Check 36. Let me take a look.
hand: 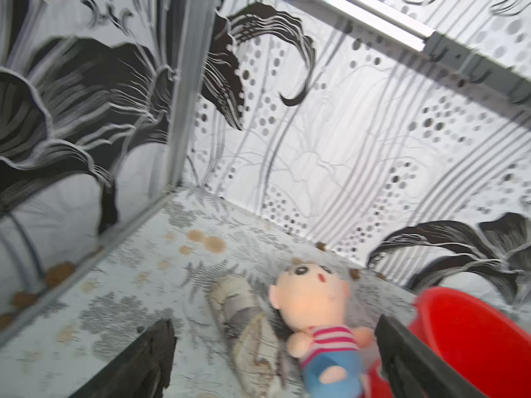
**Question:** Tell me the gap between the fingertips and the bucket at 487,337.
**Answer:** Around 0.398m.

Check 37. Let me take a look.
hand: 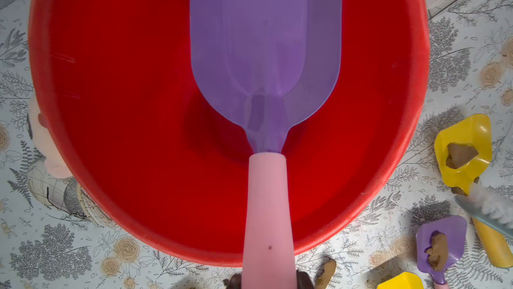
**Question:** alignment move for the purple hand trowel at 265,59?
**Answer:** Left: 0.001m; up: 0.088m.

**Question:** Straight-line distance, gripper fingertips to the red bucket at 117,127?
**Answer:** Around 0.137m.

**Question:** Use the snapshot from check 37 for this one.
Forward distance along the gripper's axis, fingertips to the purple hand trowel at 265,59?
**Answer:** Around 0.054m.

